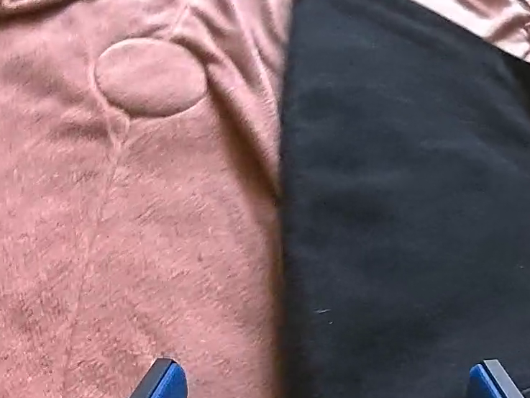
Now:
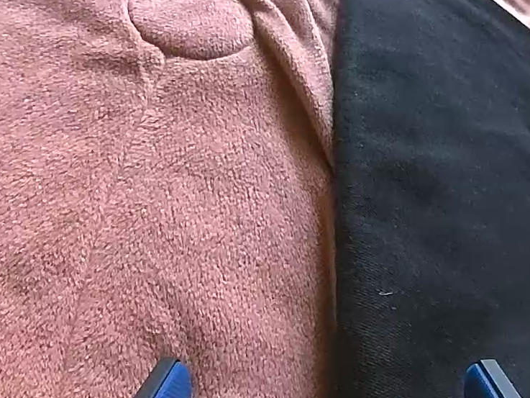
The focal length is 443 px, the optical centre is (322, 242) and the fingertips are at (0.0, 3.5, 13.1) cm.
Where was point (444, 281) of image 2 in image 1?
[381, 295]
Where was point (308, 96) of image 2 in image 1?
[257, 140]
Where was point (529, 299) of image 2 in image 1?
[475, 303]
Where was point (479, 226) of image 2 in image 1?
[422, 241]
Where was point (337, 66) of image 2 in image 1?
[284, 106]
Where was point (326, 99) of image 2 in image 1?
[273, 140]
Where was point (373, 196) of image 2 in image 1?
[314, 226]
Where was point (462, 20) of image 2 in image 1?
[410, 42]
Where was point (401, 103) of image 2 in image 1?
[344, 135]
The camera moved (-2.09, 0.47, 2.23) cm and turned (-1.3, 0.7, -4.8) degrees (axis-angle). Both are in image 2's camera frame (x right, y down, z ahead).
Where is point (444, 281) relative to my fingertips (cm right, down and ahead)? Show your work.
Match in image 1: (381, 295)
Lens distortion: small
Without the rotation = (381, 295) rotated by (1.3, -0.7, 4.8) degrees = (371, 289)
Parallax in x = 371 - 444 = -73 px
Pixels from centre = 371 - 322 = 49 px
Depth = (focal length * move right - pixels from centre * move ahead) / parallax = (443 * (-2.09) - 49 * 2.23) / (-73) = (-925.87 - 109.27) / (-73) = -1035.14 / (-73) = 14.2 cm
Right of the camera = (x - centre x) * depth / focal length = (444 - 322) * 14.2 / 443 = 3.9 cm
Down from the camera = (y - centre y) * depth / focal length = (281 - 242) * 14.2 / 443 = 1.3 cm
From the fingertips = (right, down, depth) - fingertips = (3.9, 1.3, 14.2) - (0.0, 3.5, 13.1) = (3.9, -2.2, 1.1) cm
Between the fingers? no
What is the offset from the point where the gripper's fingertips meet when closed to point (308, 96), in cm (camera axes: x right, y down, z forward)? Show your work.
Match in image 1: (257, 140)
Lens distortion: small
Without the rotation = (257, 140) rotated by (1.3, -0.7, 4.8) degrees = (260, 124)
Parallax in x = 260 - 308 = -48 px
Pixels from centre = 260 - 322 = -62 px
Depth = (focal length * move right - pixels from centre * move ahead) / parallax = (443 * (-2.09) - (-62) * 2.23) / (-48) = (-925.87 - (-138.26)) / (-48) = -787.61 / (-48) = 16.4 cm
Right of the camera ~ -0.5 cm
Down from the camera ~ -5.6 cm
From the fingertips = (right, down, depth) - fingertips = (-0.5, -5.6, 16.4) - (0.0, 3.5, 13.1) = (-0.5, -9.1, 3.3) cm
Between the fingers? no
